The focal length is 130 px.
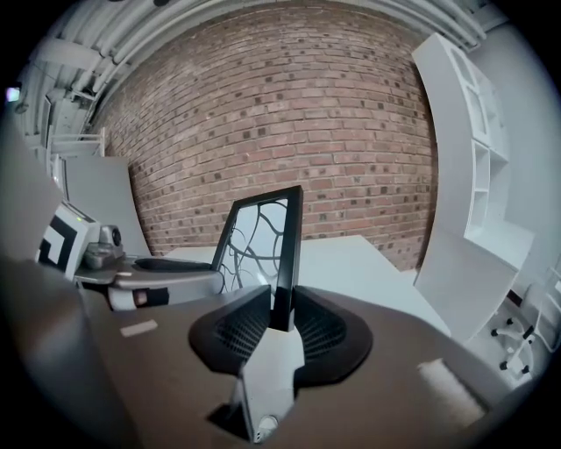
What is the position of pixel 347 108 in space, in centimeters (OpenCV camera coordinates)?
(31.6, -56.1, 50.2)

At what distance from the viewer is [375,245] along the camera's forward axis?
70.6 centimetres

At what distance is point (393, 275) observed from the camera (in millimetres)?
340

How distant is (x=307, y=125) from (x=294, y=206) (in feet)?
1.990

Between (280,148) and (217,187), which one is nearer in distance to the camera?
(280,148)

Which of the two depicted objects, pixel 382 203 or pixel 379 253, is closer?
pixel 379 253

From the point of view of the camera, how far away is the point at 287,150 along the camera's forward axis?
59.1cm

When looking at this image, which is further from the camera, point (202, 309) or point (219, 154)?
point (219, 154)

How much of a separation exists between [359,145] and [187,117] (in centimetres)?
96.5

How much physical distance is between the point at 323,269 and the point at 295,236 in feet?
1.249

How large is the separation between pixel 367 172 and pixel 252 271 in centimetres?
72.1

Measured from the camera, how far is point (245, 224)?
15.7cm

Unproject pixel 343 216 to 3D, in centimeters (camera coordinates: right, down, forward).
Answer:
(31.5, -2.5, 66.9)

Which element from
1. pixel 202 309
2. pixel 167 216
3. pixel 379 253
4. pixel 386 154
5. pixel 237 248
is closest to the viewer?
pixel 202 309

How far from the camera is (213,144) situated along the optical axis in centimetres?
59.6

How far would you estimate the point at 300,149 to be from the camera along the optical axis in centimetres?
58.7

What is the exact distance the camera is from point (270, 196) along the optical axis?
6.24 inches

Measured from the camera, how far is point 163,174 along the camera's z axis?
661 millimetres

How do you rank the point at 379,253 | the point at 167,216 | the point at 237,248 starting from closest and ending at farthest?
the point at 237,248 < the point at 379,253 < the point at 167,216

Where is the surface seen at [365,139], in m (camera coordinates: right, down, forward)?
(0.415, -0.410, 0.545)

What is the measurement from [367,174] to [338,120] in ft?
1.002

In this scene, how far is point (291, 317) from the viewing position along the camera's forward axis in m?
0.101

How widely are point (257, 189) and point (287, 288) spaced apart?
1.988ft
